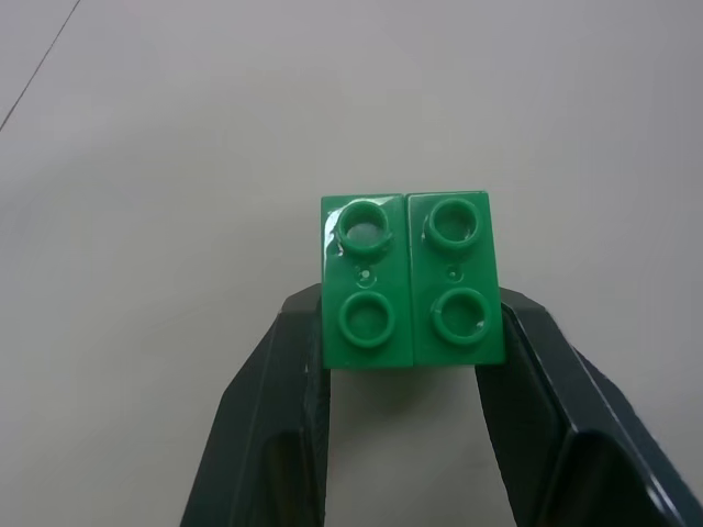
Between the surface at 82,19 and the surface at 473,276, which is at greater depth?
surface at 82,19
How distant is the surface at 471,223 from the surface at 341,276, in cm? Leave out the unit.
2.7
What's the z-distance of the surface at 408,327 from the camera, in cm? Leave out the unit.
8.0
